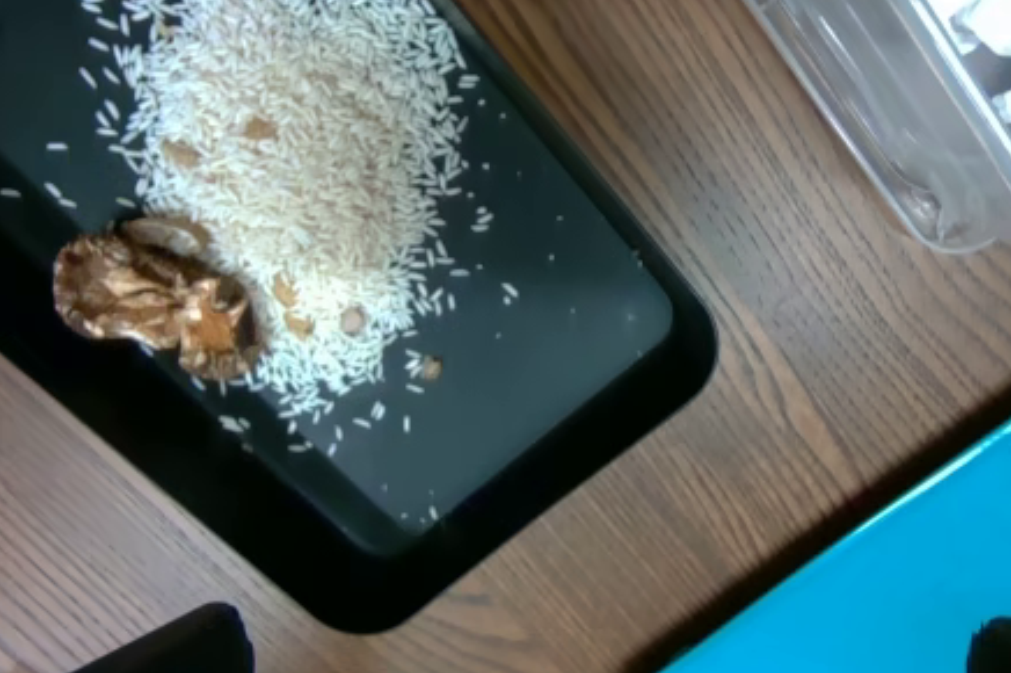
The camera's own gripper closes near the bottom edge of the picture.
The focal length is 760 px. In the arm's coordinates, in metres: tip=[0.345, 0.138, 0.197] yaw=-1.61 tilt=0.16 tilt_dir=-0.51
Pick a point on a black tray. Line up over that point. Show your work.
Black tray: pixel (576, 365)
Where the gripper would land: (574, 305)
Error right in the picture ≈ 0.001 m
Error up in the picture ≈ -0.024 m
Picture right, in the arm's axes = (cos(yaw), sin(yaw)) = (cos(-1.61), sin(-1.61)) = (-0.039, -0.999)
Picture up, in the arm's axes = (-sin(yaw), cos(yaw)) = (0.999, -0.039)
Move = error right × picture right + error up × picture up = 0.001 × (-0.039, -0.999) + (-0.024) × (0.999, -0.039) = (-0.024, 0.000) m
Target = tip + move = (0.345, 0.138) + (-0.024, 0.000) = (0.321, 0.138) m
Length of the move = √((-0.024)² + 0.000²) = 0.024 m
Lined up already (within 0.02 m)? 0.024 ≥ 0.02, so no
